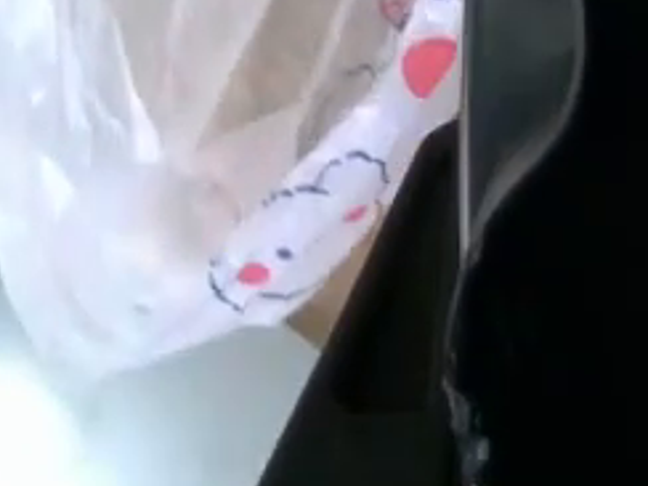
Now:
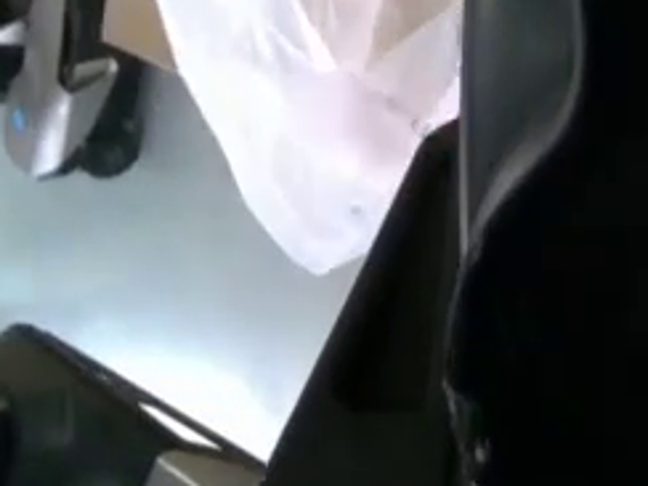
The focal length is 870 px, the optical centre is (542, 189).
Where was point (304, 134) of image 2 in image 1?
[96, 223]
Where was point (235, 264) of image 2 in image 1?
hidden
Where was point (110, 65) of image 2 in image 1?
out of view
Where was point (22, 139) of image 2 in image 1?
out of view
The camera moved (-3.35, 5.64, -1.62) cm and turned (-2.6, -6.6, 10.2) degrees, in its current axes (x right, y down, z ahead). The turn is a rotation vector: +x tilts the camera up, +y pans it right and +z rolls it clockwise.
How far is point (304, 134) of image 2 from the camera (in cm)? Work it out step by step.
Match in image 1: (96, 223)
Lens distortion: small
With the camera's turn undone = (96, 223) rotated by (2.6, 6.6, -10.2) degrees = (225, 249)
Parallax in y = 249 − 134 = 115 px
Pixels from centre = 249 − 189 = 60 px
Depth = (focal length × move down − pixels from centre × move ahead) ÷ parallax = (870 × 5.64 − 60 × (-1.62)) ÷ 115 = (4906.8 − (-97.2)) ÷ 115 = 5004 ÷ 115 = 43.5 cm
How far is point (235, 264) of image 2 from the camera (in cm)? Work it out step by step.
Match in image 1: hidden, so can't triangulate
Depth by eye ≈ 186.3 cm
